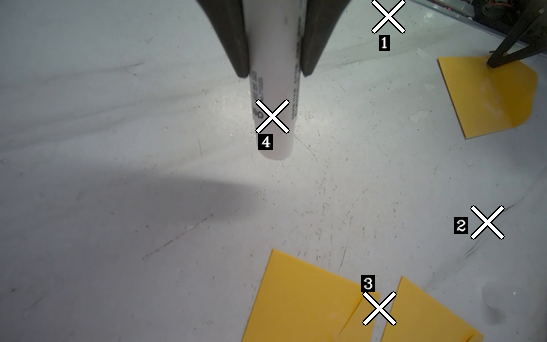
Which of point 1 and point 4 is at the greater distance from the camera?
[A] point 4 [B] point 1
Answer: B
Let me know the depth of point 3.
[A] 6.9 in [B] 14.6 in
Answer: A
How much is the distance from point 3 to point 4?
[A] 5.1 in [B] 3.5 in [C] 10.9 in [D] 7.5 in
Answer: D
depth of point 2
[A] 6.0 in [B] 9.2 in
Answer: B
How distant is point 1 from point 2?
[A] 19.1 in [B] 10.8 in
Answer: B
